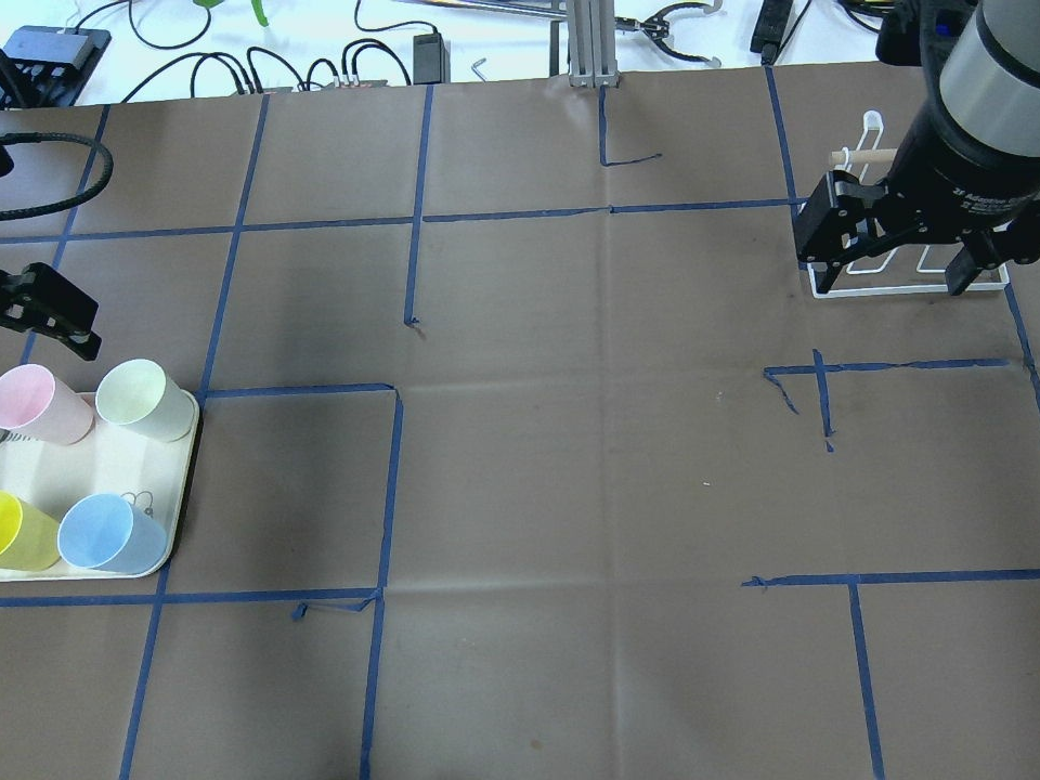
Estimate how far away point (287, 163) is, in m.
1.04
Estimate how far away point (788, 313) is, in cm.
90.8
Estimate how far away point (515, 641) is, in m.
0.77
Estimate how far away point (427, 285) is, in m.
0.95
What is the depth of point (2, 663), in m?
0.79
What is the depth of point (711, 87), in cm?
105.6
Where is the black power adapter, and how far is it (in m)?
(431, 52), 1.216 m
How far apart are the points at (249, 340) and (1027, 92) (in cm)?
86.6
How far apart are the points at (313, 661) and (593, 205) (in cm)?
62.9
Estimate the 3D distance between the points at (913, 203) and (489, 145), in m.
0.74
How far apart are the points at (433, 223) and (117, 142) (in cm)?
50.6
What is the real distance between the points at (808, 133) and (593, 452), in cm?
53.3
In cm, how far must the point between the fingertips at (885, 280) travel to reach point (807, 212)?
11.1
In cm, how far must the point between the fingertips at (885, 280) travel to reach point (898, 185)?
12.2
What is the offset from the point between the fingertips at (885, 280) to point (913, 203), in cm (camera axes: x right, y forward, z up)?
-3.0, -11.7, 2.5
